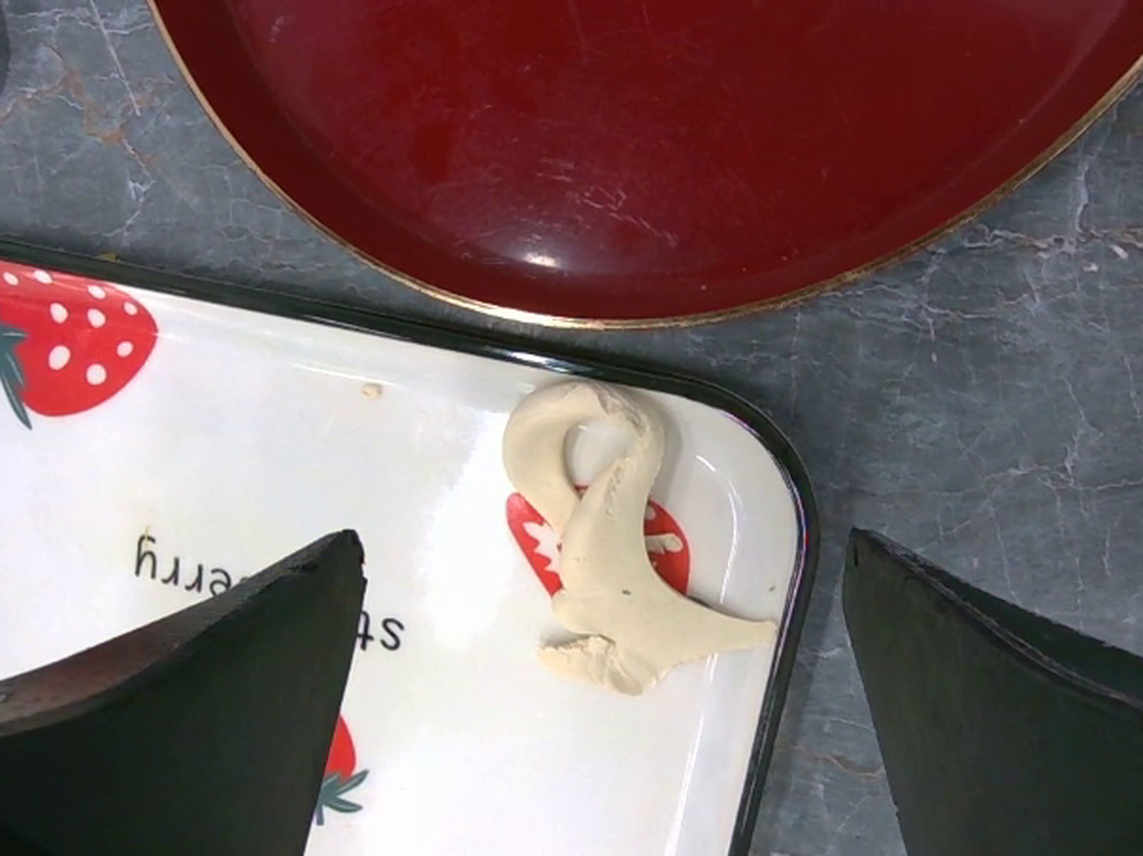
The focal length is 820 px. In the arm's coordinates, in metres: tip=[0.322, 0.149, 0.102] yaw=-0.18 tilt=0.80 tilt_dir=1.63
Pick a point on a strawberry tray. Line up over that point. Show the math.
Strawberry tray: pixel (121, 425)
Where the gripper would land: (679, 480)
Error right in the image ~ -0.198 m
Error up in the image ~ 0.013 m
Image right, in the arm's axes = (cos(yaw), sin(yaw)) = (cos(-0.18), sin(-0.18)) = (0.984, -0.179)
Image up, in the arm's axes = (-sin(yaw), cos(yaw)) = (0.179, 0.984)
Move = error right * image right + error up * image up = -0.198 * (0.984, -0.179) + 0.013 * (0.179, 0.984) = (-0.193, 0.048) m
Goal = tip + move = (0.322, 0.149) + (-0.193, 0.048) = (0.129, 0.197) m
Distance to move = sqrt((-0.193)**2 + 0.048**2) = 0.199 m
Lined up already (within 0.02 m)? 0.199 >= 0.02, so no
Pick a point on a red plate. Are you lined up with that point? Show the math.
Red plate: pixel (610, 161)
Where the gripper would land: (679, 480)
Error right in the image ~ -0.020 m
Error up in the image ~ 0.091 m
Image right, in the arm's axes = (cos(yaw), sin(yaw)) = (cos(-0.18), sin(-0.18)) = (0.984, -0.179)
Image up, in the arm's axes = (-sin(yaw), cos(yaw)) = (0.179, 0.984)
Move = error right * image right + error up * image up = -0.020 * (0.984, -0.179) + 0.091 * (0.179, 0.984) = (-0.003, 0.093) m
Goal = tip + move = (0.322, 0.149) + (-0.003, 0.093) = (0.319, 0.242) m
Distance to move = sqrt((-0.003)**2 + 0.093**2) = 0.093 m
Lined up (within 0.02 m)? 0.093 >= 0.02, so no
